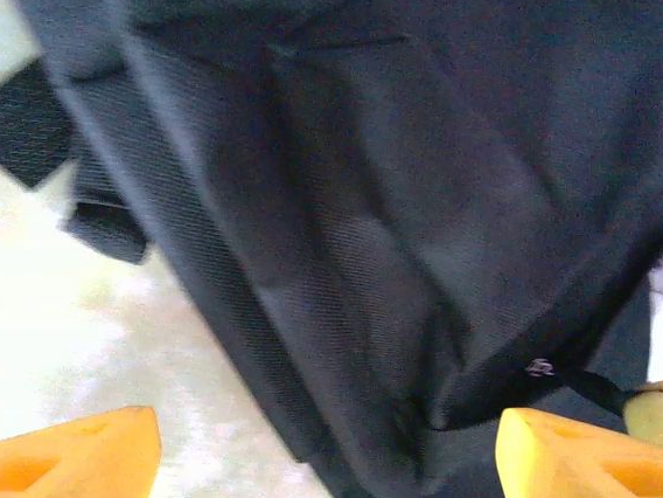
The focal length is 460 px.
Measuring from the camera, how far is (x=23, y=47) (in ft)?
0.41

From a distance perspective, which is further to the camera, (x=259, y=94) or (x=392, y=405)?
(x=392, y=405)

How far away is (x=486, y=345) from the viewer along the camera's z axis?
161 mm

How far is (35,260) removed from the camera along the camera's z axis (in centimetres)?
13.5

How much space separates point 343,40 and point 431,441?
146mm

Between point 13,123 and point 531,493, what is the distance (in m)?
0.15

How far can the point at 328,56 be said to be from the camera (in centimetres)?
12.0

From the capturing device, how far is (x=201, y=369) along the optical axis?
0.587 feet

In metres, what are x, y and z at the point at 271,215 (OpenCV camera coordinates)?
(-0.016, -0.009, 0.119)

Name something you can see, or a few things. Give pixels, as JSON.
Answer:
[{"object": "dark cloth", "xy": [416, 212]}]

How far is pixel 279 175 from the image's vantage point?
0.12 metres

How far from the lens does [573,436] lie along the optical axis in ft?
0.25

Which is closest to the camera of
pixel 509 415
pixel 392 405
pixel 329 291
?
pixel 509 415

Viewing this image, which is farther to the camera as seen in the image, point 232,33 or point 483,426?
point 483,426

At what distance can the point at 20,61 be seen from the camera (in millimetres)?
126

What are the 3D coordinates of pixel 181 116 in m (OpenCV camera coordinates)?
(-0.034, -0.030, 0.104)

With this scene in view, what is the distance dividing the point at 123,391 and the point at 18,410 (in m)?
0.03

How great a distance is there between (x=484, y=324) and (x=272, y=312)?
0.08m
